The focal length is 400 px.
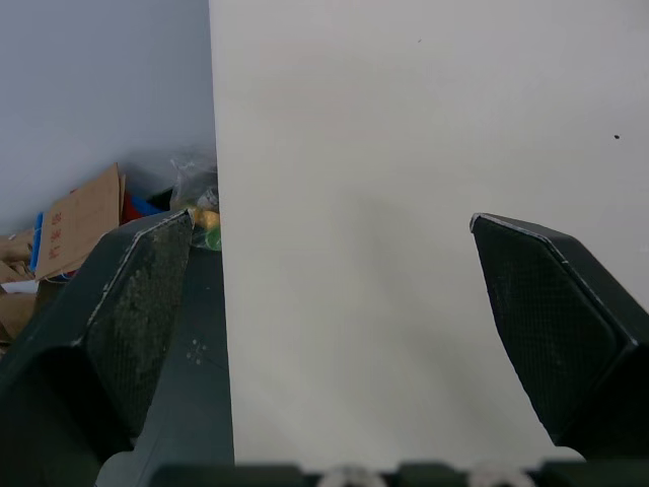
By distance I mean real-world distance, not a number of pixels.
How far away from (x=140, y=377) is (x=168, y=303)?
17mm

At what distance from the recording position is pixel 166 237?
8.2 centimetres

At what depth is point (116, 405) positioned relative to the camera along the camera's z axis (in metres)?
0.06

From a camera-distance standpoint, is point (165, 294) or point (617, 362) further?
point (165, 294)

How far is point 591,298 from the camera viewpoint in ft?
0.20

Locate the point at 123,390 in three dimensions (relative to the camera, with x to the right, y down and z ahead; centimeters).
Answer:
(-3.2, 2.4, 6.3)

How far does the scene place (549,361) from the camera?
0.07 meters

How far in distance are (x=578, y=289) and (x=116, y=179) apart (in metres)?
0.93

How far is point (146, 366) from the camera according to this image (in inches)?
2.80

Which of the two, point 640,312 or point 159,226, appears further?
point 159,226

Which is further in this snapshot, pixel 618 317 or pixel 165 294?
pixel 165 294

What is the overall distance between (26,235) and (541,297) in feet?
3.69

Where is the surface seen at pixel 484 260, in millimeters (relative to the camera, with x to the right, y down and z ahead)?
(39, 4, 96)

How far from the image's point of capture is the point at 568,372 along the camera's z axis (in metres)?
0.07

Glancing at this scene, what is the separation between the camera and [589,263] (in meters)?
0.07

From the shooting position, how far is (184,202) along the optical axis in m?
0.94

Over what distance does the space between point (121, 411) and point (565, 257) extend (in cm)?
7.8

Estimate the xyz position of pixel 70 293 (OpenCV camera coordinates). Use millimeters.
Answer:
(-39, 8, 60)

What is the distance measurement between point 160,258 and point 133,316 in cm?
1.4

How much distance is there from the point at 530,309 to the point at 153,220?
0.258ft

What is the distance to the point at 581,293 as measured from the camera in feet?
0.20
